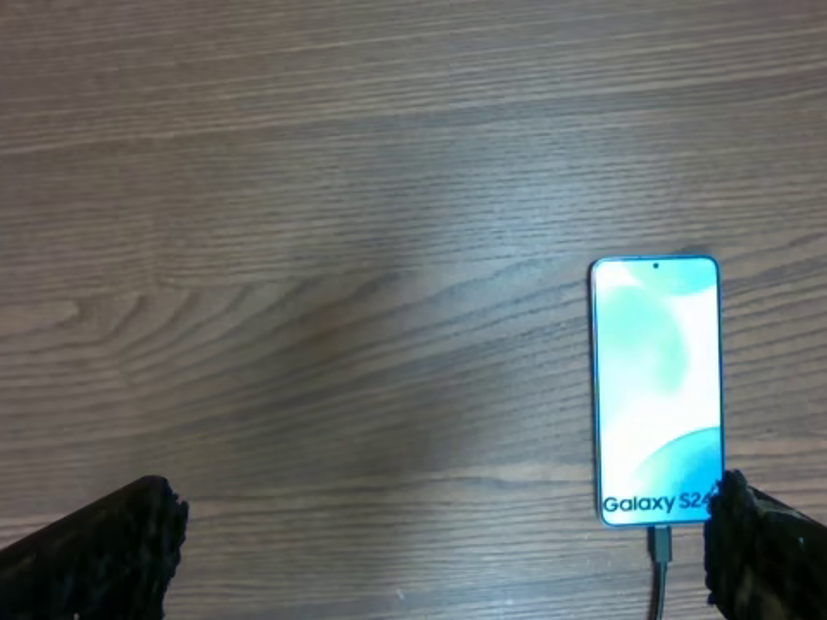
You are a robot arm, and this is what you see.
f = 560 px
Say whether the arm needs to shift left or right to align with the phone seen at x=653, y=291. Answer: right
What's the range from the camera to the phone seen at x=653, y=291 in metres? Answer: 0.325 meters
